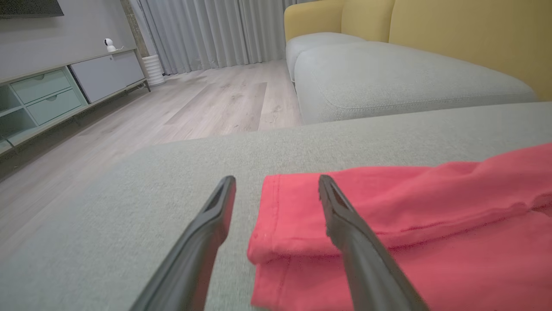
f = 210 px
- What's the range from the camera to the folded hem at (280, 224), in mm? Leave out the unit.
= 159
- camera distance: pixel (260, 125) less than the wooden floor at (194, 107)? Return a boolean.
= true
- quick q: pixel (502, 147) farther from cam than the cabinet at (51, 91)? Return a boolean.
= false
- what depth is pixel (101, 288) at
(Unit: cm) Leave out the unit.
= 16.1
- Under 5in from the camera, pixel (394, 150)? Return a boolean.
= false
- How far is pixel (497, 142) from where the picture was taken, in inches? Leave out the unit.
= 9.2
